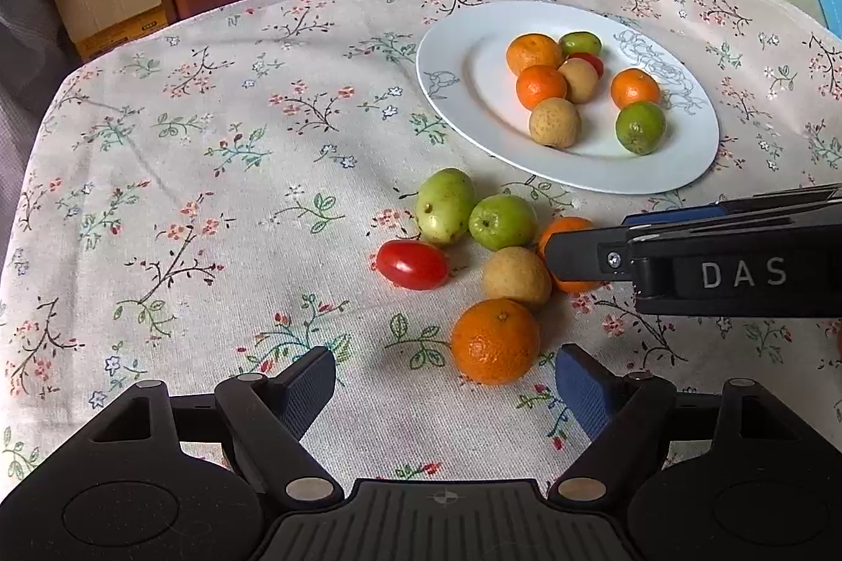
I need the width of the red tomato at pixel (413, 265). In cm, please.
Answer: Close to 2.1 cm.
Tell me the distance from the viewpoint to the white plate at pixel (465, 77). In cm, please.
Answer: The depth is 27.5 cm.
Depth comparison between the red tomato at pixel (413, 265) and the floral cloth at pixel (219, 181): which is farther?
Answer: The floral cloth, by depth.
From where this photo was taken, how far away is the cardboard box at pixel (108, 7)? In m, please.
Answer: Its depth is about 0.341 m.
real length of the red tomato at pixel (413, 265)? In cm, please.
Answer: Maybe 3.1 cm.
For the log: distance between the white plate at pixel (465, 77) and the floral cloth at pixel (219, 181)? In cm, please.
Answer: Looks like 15.7 cm.
